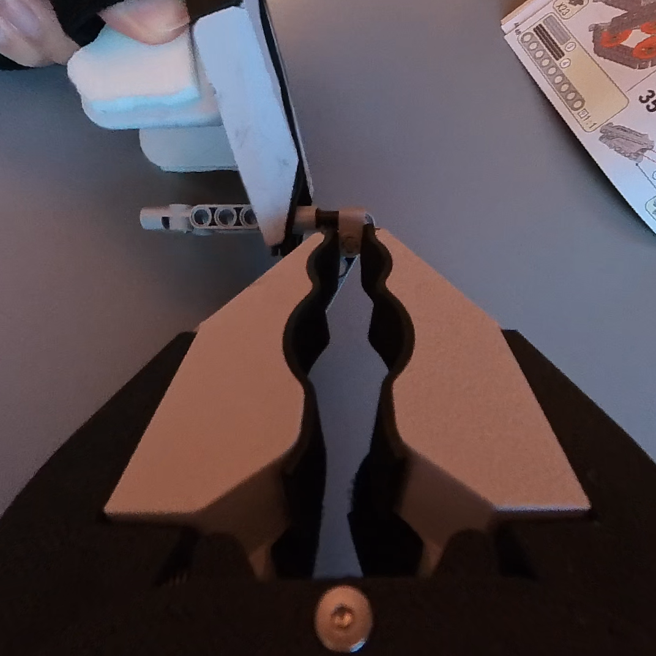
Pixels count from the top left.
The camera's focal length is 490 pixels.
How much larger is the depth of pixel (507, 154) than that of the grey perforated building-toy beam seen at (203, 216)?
9.7cm
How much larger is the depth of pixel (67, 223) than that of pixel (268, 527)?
9.7cm
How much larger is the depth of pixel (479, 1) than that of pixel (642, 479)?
23.5cm
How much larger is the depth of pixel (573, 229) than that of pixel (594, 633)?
19.4cm
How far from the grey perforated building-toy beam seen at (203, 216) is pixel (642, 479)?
13.3cm
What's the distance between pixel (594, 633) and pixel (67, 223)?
18.2cm
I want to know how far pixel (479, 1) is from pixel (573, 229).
18.0cm
